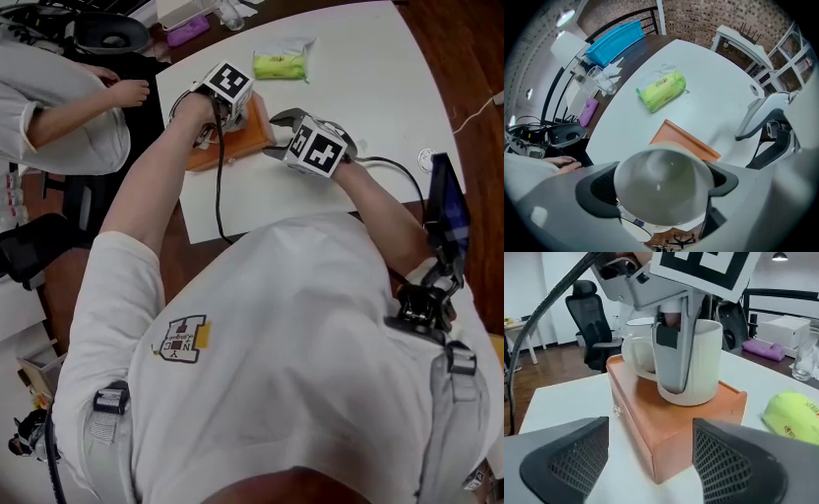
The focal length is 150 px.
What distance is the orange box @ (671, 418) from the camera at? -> Estimated at 18.5cm.
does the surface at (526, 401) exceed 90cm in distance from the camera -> Yes
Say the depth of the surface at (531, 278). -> Estimated at 220.3cm.
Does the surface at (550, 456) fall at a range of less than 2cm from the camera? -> No
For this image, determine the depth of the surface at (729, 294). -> Looks like 9.8cm.
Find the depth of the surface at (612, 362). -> Around 31.9cm.
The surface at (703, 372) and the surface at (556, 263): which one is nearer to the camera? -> Closer: the surface at (703, 372)
